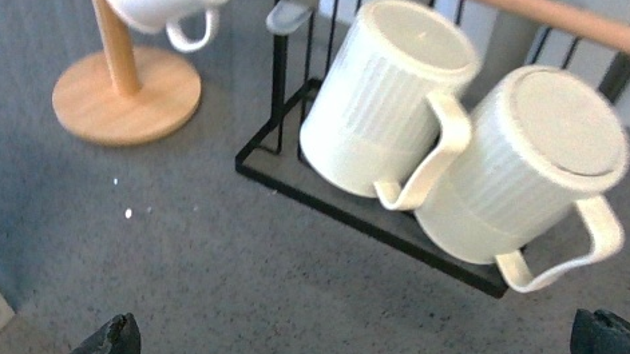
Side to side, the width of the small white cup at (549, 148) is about 8.5 cm.
